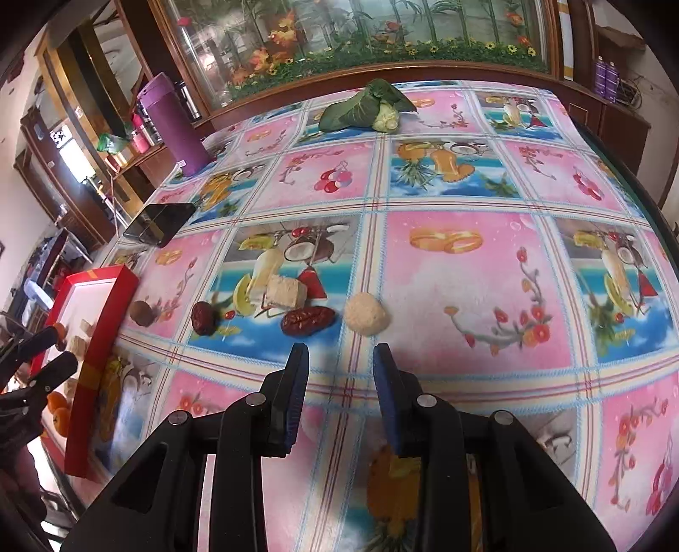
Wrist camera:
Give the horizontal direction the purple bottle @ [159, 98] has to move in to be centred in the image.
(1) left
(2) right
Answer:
2
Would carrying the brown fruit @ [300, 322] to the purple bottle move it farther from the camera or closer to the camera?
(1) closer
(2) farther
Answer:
2
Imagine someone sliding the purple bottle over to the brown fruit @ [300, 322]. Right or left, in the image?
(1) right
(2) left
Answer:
1
